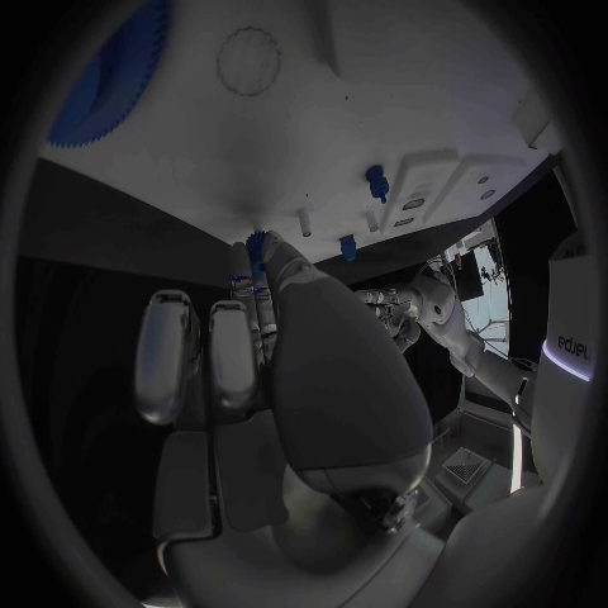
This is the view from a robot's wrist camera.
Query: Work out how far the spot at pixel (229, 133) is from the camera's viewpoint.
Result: 6.0 cm
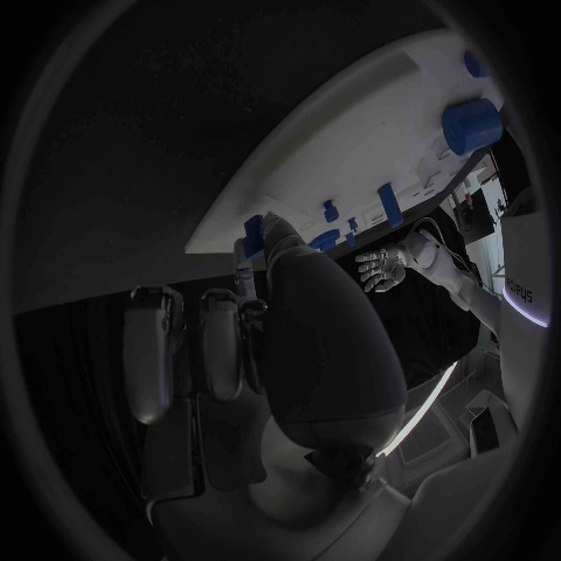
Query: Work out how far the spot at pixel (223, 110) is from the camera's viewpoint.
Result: 5.7 cm
